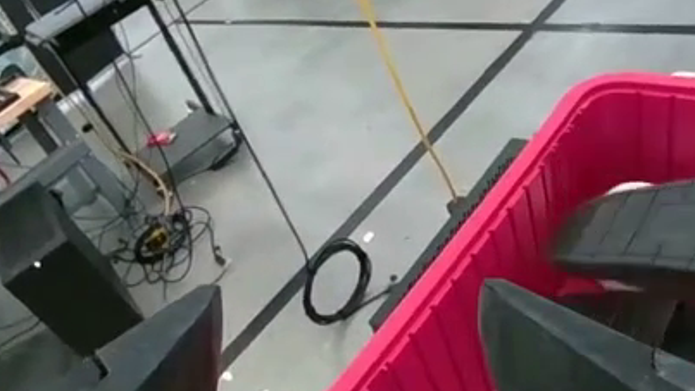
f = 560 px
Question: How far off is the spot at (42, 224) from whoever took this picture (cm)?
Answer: 185.2 centimeters

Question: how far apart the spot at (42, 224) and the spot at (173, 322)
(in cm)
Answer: 205.6 centimeters

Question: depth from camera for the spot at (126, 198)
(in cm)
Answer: 266.9 centimeters

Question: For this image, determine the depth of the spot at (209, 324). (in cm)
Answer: 9.1 centimeters

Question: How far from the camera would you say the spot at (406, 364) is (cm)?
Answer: 46.8 centimeters

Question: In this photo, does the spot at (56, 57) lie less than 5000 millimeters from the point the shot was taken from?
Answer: Yes

